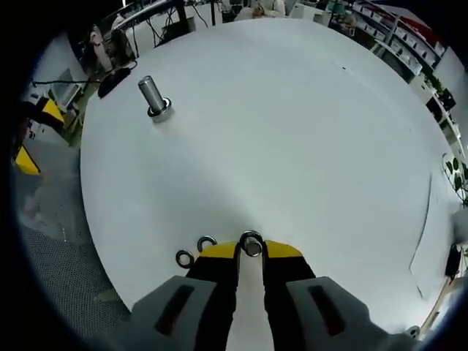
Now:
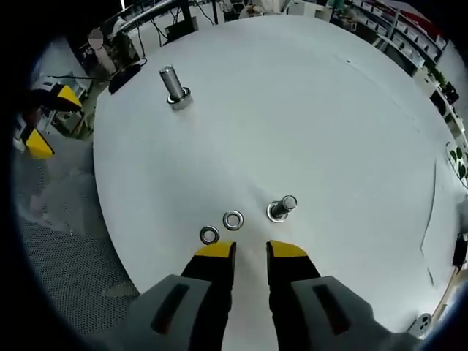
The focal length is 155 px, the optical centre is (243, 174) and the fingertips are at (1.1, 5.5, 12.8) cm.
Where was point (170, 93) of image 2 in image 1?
[150, 105]
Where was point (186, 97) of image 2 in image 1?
[166, 109]
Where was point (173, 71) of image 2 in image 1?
[153, 82]
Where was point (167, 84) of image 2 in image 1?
[147, 96]
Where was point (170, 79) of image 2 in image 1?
[149, 91]
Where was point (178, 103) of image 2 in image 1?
[159, 115]
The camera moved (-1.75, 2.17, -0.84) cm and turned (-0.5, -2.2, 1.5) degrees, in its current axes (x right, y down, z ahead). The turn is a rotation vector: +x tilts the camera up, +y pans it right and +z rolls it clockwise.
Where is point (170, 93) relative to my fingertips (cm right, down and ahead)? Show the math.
Match in image 1: (150, 105)
Lens distortion: too large to triangulate
Estimated depth ≈ 17.7 cm
Right of the camera ≈ -10.2 cm
Down from the camera ≈ -11.2 cm
Offset = (right, down, depth) - fingertips = (-10.2, -11.2, 17.7) - (1.1, 5.5, 12.8) = (-11.3, -16.7, 4.9) cm
Between the fingers? no
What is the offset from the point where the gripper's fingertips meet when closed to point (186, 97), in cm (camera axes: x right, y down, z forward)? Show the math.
Match in image 1: (166, 109)
Lens distortion: too large to triangulate
Estimated depth ≈ 18.6 cm
Right of the camera ≈ -8.0 cm
Down from the camera ≈ -10.7 cm
Offset = (right, down, depth) - fingertips = (-8.0, -10.7, 18.6) - (1.1, 5.5, 12.8) = (-9.1, -16.2, 5.8) cm
Between the fingers? no
